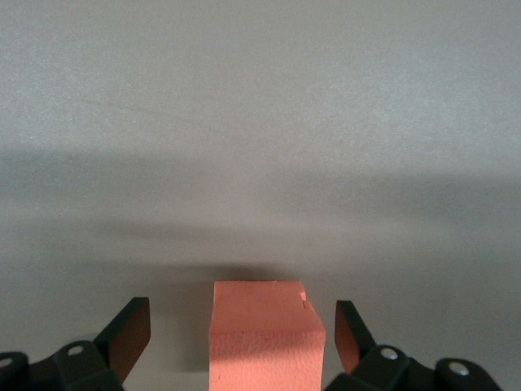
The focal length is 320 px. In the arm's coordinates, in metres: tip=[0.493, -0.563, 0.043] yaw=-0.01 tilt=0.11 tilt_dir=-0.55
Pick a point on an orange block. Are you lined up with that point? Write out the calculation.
Orange block: at (264, 334)
Going straight down, the gripper lands at: (243, 318)
Error right in the image ~ 0.010 m
Error up in the image ~ -0.002 m
Image right, in the arm's axes = (cos(yaw), sin(yaw)) = (cos(-0.01), sin(-0.01)) = (1.000, -0.010)
Image up, in the arm's axes = (-sin(yaw), cos(yaw)) = (0.010, 1.000)
Move = error right * image right + error up * image up = 0.010 * (1.000, -0.010) + (-0.002) * (0.010, 1.000) = (0.010, -0.002) m
Target = tip + move = (0.493, -0.563) + (0.010, -0.002) = (0.503, -0.565) m
Length of the move = sqrt(0.010**2 + (-0.002)**2) = 0.010 m
Lined up (within 0.02 m)? 0.010 < 0.02, so yes
